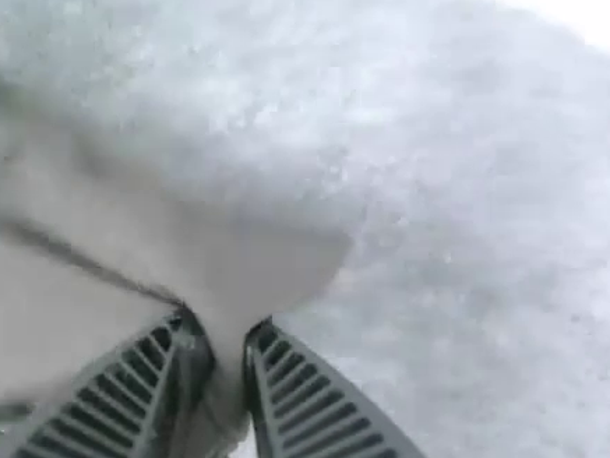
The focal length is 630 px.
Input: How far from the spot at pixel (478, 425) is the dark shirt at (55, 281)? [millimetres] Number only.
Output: 201
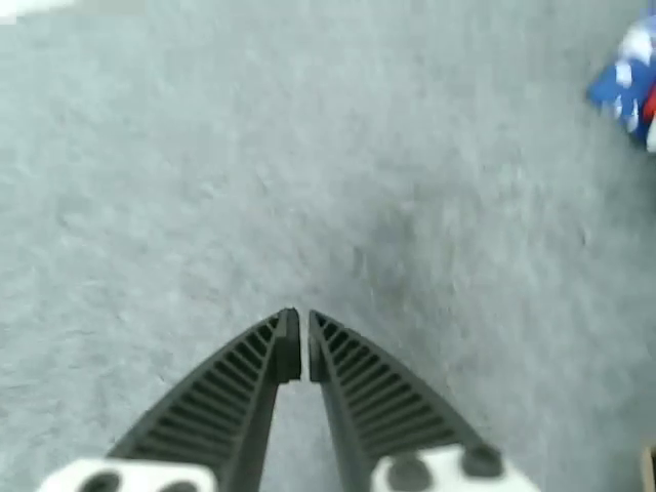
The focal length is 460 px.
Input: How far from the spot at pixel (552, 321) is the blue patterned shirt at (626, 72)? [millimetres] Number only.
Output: 189
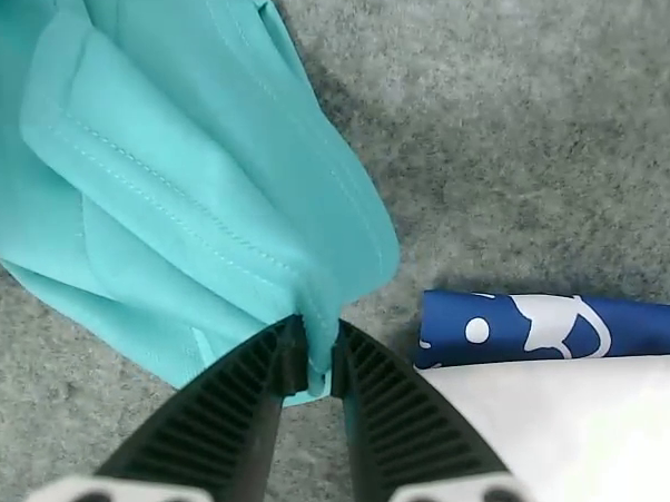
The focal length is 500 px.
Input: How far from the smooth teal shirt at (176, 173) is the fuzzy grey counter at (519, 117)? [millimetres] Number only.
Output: 130
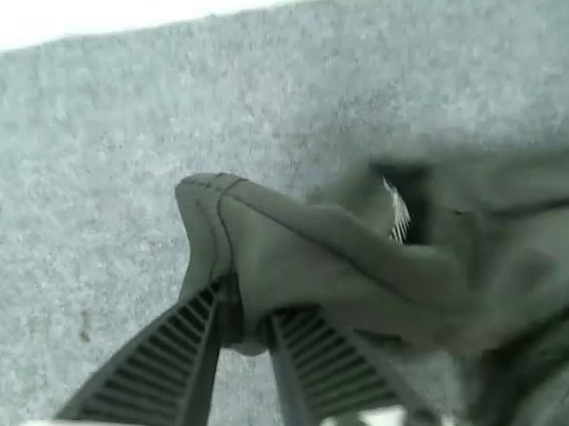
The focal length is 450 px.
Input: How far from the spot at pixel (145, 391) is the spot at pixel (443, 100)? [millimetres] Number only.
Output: 303
